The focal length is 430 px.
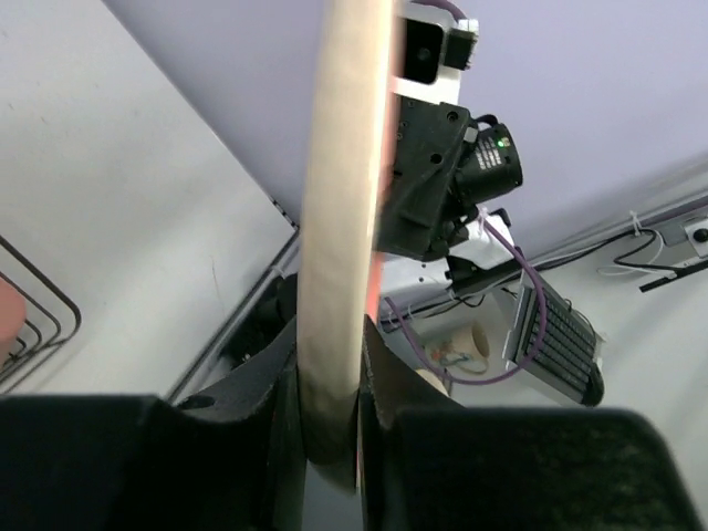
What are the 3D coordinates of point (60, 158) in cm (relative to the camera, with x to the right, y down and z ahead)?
(-39.7, -14.9, 58.2)

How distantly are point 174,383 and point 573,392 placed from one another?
757 millimetres

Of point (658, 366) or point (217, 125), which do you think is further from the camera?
point (658, 366)

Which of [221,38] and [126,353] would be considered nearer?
[126,353]

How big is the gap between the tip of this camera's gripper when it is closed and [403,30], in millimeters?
219

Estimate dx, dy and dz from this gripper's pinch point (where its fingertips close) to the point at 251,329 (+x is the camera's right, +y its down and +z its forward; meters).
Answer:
(-0.160, 0.082, 0.564)

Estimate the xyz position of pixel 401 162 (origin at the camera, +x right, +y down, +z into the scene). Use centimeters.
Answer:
(3.1, -6.8, 27.7)

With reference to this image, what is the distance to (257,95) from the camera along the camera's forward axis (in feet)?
2.674

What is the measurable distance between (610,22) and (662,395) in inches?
35.69

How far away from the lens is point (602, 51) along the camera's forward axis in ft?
1.989

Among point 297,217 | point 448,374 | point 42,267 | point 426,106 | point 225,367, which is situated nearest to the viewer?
point 426,106

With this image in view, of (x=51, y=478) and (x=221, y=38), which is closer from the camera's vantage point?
(x=51, y=478)

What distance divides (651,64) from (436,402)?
0.730m

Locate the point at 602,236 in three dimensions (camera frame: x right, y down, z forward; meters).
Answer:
(0.427, -0.055, 0.735)

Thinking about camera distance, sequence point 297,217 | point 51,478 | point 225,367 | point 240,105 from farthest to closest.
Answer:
point 297,217 > point 240,105 > point 225,367 > point 51,478

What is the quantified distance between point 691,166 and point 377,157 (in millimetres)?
786

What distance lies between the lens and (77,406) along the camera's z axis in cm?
3.3

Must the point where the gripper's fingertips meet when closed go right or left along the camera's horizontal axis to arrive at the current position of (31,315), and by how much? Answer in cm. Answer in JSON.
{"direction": "left", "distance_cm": 35.8}

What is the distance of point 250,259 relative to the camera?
779mm

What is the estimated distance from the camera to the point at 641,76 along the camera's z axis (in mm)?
611

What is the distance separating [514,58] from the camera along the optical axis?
2.120 feet

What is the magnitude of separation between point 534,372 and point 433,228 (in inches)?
23.67

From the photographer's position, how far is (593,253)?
78.2cm

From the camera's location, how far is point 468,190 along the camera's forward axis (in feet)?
1.163

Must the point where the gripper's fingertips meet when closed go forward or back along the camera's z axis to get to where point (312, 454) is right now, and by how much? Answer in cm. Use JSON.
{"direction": "back", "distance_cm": 4.5}

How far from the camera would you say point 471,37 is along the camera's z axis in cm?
27.5

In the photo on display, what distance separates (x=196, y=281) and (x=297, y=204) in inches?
12.97
